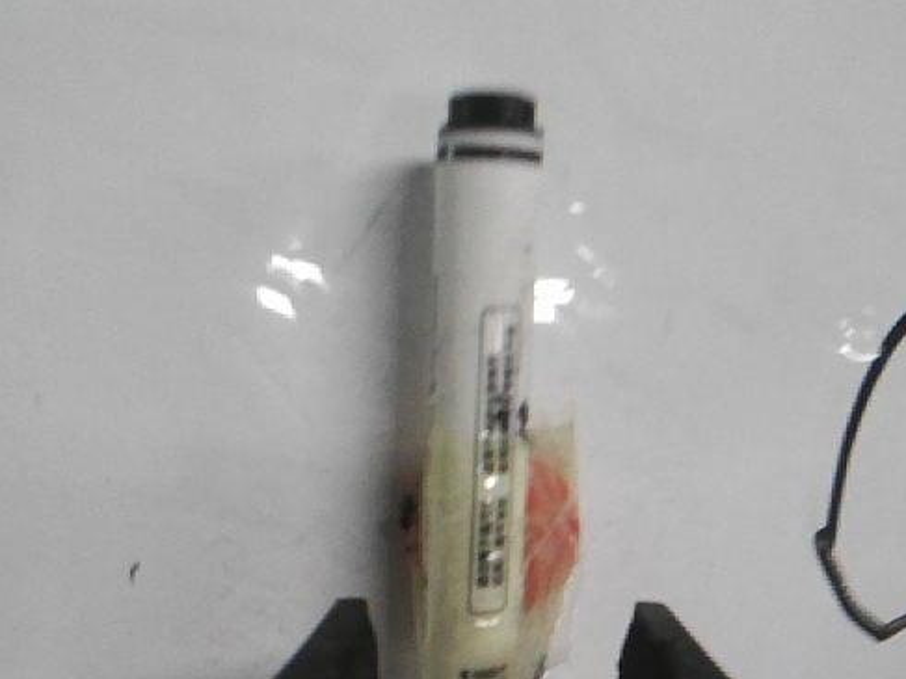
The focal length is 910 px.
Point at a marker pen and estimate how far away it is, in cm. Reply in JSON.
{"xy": [490, 140], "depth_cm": 12.6}
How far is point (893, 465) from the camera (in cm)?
18.3
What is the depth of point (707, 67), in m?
0.152
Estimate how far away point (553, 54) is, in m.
0.144
